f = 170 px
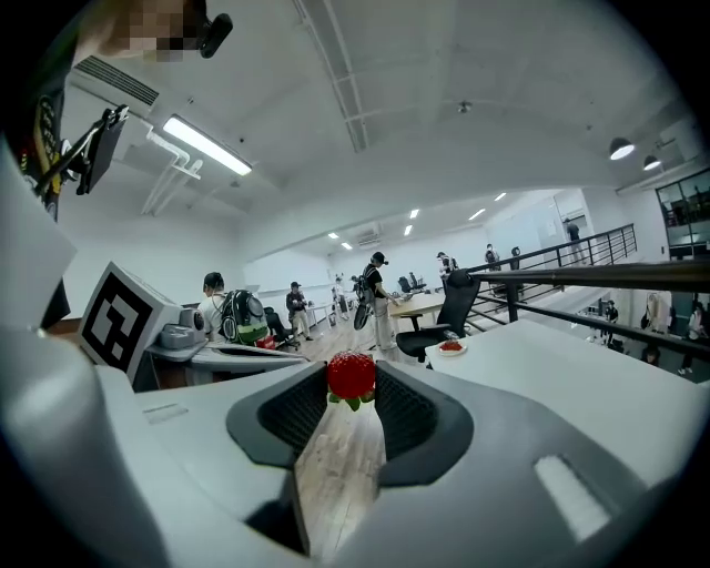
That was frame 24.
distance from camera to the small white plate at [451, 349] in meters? The small white plate at [451, 349] sits about 0.68 metres away.
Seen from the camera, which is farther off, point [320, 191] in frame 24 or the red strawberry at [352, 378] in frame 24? Farther: point [320, 191] in frame 24
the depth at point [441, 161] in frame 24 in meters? It's about 2.26 metres away.
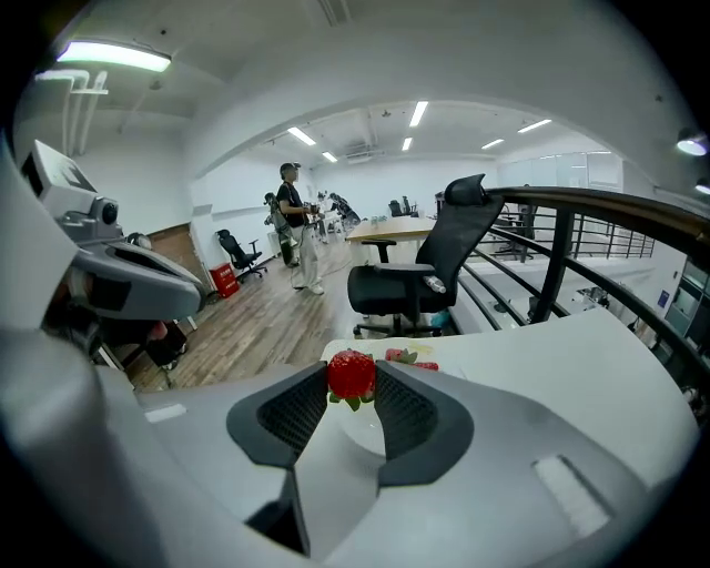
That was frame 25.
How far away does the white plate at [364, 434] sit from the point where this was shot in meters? That's 0.14 metres.
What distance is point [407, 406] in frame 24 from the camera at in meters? It's about 0.07 metres away.
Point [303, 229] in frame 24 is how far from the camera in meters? 2.79 metres from the camera.
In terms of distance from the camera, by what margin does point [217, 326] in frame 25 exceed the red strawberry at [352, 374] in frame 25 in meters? Estimated 1.63 metres.
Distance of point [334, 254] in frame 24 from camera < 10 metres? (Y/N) Y
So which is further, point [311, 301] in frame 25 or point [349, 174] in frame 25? I think point [349, 174] in frame 25.
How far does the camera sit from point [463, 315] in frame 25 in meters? Maybe 1.18 metres.
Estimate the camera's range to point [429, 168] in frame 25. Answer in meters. Maybe 4.89 metres.
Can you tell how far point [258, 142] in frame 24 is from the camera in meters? I'd estimate 1.77 metres.
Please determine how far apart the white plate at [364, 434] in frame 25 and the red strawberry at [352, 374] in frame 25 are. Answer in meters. ~0.11 metres
